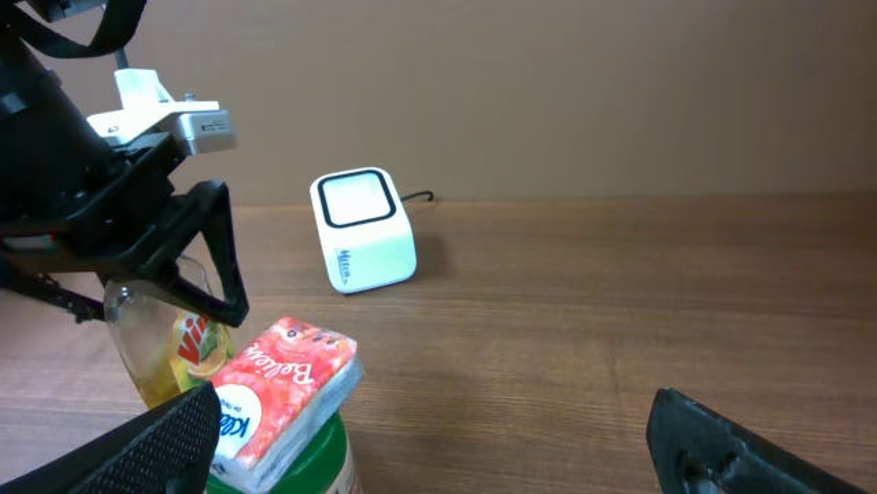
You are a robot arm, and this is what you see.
Is the gripper to the left of the green-lidded jar in the image? Answer yes or no. no
up or down in the cam view to aim at the green-lidded jar The answer is down.
how far left or right do the fingers have to go to be in line with the bottle seen at 174,347 14.4 centimetres left, roughly.
tcp to the green-lidded jar along the approach axis, how far 6.1 centimetres forward.
